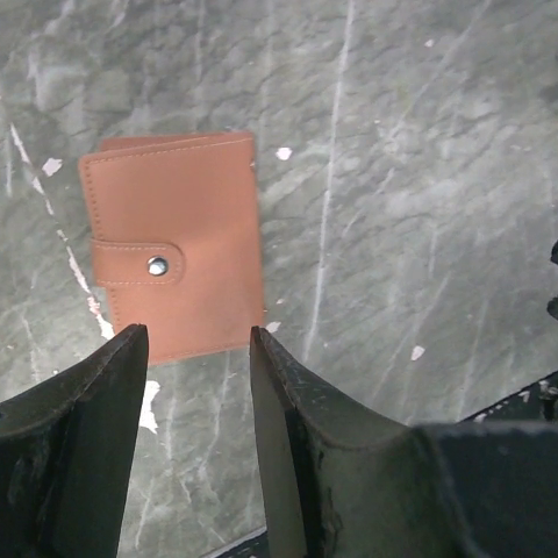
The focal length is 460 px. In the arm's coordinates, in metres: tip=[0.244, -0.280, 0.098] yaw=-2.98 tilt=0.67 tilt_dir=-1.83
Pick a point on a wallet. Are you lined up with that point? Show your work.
Wallet: at (172, 206)
Going straight down, the gripper lands at: (175, 284)
Gap right in the image ≈ 0.000 m
Gap up in the image ≈ 0.036 m
Image right, in the arm's axes = (cos(yaw), sin(yaw)) = (cos(-2.98), sin(-2.98)) = (-0.987, -0.161)
Image up, in the arm's axes = (-sin(yaw), cos(yaw)) = (0.161, -0.987)
Move = gap right × image right + gap up × image up = 0.000 × (-0.987, -0.161) + 0.036 × (0.161, -0.987) = (0.006, -0.036) m
New position = tip + move = (0.244, -0.280) + (0.006, -0.036) = (0.250, -0.316) m
Distance to move = √(0.006² + (-0.036)²) = 0.036 m
Lined up (within 0.02 m)? 0.036 ≥ 0.02, so no
